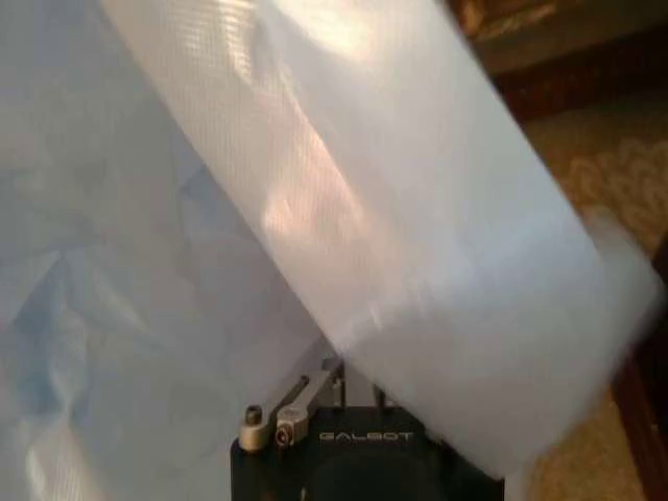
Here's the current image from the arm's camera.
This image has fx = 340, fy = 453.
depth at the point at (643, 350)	42cm
